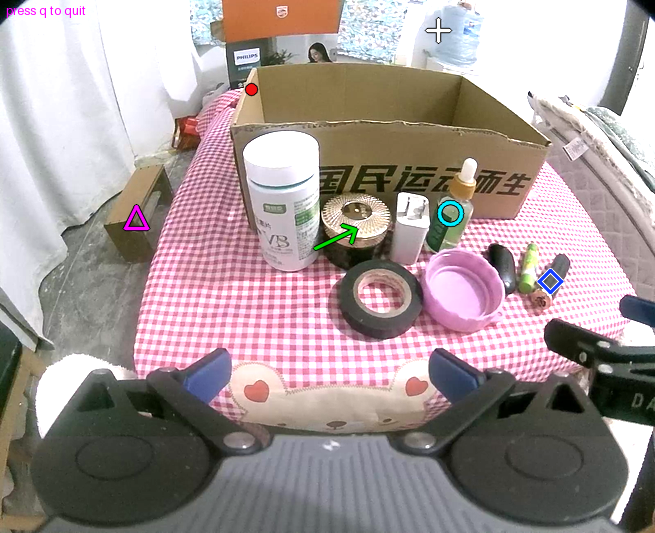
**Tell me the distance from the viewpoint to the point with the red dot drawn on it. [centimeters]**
Approximately 28.3 cm.

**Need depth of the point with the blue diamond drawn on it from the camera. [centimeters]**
Approximately 25.7 cm.

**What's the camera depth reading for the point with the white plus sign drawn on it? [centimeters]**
Approximately 132.0 cm.

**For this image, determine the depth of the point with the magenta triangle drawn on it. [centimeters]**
Approximately 75.8 cm.

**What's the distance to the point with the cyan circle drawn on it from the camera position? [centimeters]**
Approximately 24.5 cm.

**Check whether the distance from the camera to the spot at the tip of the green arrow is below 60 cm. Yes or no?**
Yes.

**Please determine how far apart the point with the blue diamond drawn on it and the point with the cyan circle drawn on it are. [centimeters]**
Approximately 13.9 cm.

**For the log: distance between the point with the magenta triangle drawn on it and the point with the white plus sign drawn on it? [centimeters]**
Approximately 189.4 cm.

